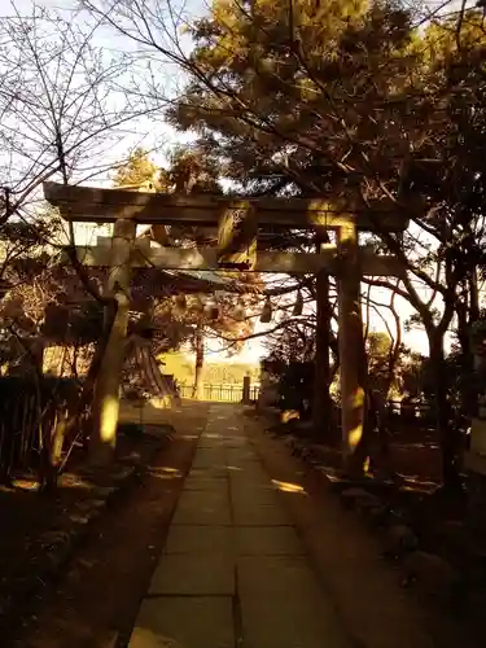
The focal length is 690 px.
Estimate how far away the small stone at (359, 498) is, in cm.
801.6
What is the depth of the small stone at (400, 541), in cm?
591.2
